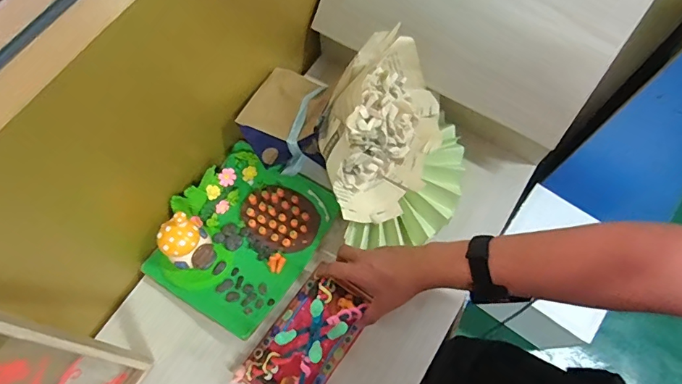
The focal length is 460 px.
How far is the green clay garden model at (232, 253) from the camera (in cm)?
64.0
